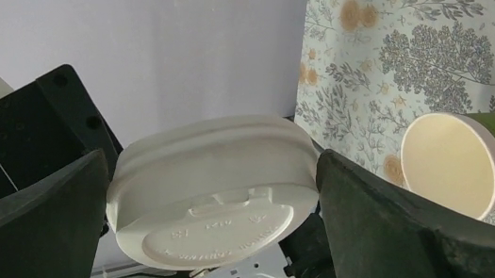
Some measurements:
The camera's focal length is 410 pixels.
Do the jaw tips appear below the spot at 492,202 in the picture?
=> no
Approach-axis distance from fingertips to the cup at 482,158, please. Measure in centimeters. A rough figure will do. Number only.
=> 7
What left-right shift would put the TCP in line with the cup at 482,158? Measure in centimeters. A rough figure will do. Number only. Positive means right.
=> 19
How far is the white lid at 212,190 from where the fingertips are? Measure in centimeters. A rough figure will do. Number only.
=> 3
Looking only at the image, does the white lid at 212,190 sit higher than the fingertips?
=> no
